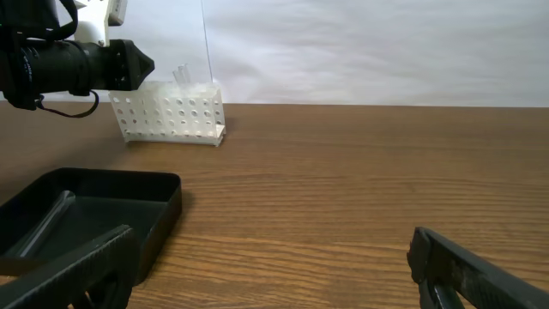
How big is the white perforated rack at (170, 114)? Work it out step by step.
Real size ≈ 18.3 cm
Edges: (115, 112), (223, 114)
Apparent size = √((223 − 115)² + (114 − 112)²) = 108 px
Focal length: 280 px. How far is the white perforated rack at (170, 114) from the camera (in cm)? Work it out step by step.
Distance from the camera = focal length × real size ÷ apparent size = 280 × 18.3 ÷ 108 = 47.4 cm
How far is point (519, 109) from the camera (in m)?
0.581
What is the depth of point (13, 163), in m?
0.459
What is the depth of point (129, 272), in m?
0.094
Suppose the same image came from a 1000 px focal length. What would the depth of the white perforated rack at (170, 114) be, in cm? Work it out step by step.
Distance from the camera = focal length × real size ÷ apparent size = 1000 × 18.3 ÷ 108 = 169.4 cm
